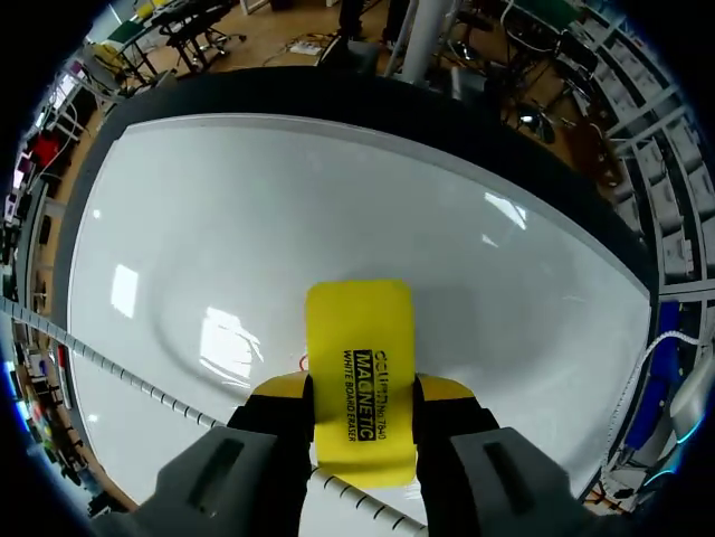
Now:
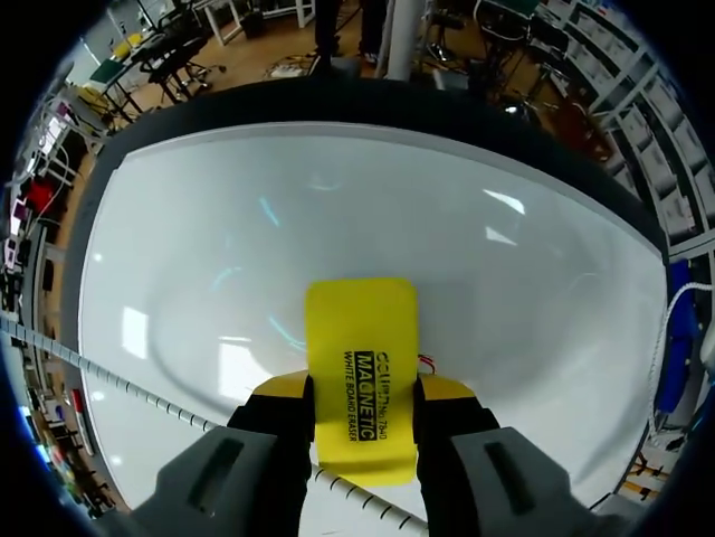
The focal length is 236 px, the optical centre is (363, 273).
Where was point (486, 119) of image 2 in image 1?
[495, 138]
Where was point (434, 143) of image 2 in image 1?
[433, 159]
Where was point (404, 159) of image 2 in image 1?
[399, 172]
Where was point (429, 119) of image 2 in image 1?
[434, 131]
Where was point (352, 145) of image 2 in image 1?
[350, 151]
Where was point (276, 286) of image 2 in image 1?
[258, 280]
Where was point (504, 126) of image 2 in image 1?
[513, 149]
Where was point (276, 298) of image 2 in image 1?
[256, 290]
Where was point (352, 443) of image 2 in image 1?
moved
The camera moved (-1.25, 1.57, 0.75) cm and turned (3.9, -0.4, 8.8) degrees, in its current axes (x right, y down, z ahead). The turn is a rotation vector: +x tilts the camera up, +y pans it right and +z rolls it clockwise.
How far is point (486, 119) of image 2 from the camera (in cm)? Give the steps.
Match in image 1: (495, 138)
Lens distortion: too large to triangulate
Depth by eye ≈ 15.7 cm
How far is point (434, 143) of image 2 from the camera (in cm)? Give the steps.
Match in image 1: (433, 159)
Lens distortion: too large to triangulate
Depth by eye ≈ 14.7 cm
